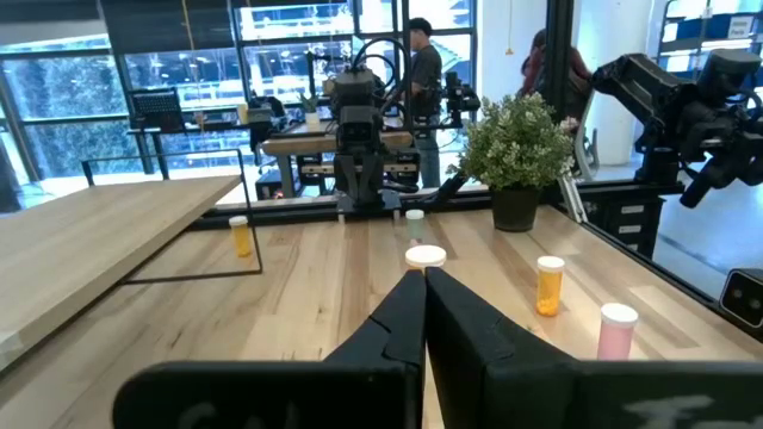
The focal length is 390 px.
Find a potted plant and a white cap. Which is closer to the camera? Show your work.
Potted plant: pixel (518, 156), depth ≈ 55.8 cm
White cap: pixel (618, 315), depth ≈ 31.0 cm
Depths: 31.0 < 55.8
Closer to the camera: white cap
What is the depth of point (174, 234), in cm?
33.1
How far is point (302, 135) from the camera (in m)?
2.190
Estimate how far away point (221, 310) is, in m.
0.473
